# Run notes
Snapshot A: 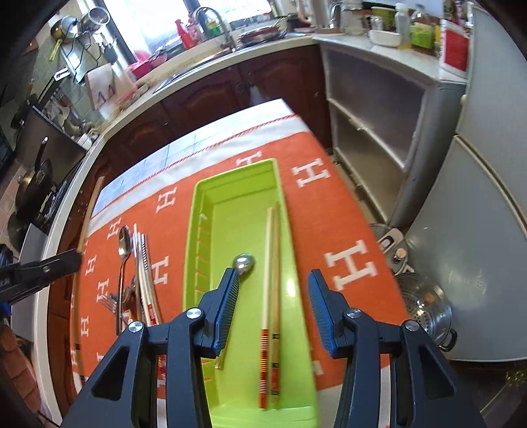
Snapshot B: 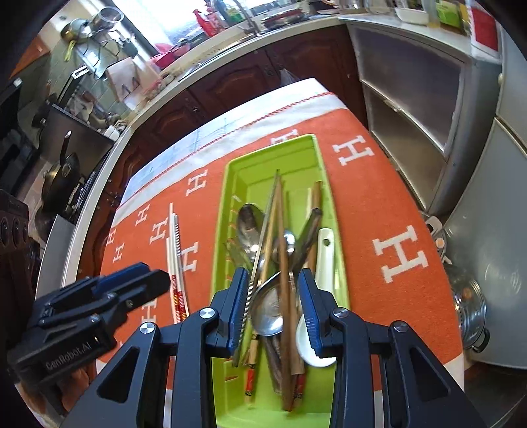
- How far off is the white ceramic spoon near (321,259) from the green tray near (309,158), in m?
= 0.130
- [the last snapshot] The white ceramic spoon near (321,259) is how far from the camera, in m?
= 0.177
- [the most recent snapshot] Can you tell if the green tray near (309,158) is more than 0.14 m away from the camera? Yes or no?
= Yes
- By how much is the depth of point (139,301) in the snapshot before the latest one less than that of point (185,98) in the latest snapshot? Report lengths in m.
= 0.462
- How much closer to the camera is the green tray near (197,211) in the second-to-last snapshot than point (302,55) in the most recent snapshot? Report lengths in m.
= 0.368
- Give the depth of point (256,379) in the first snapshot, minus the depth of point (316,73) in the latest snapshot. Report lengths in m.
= -0.530
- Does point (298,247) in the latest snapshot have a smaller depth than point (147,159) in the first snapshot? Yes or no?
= Yes
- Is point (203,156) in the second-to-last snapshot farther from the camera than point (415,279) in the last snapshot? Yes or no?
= Yes
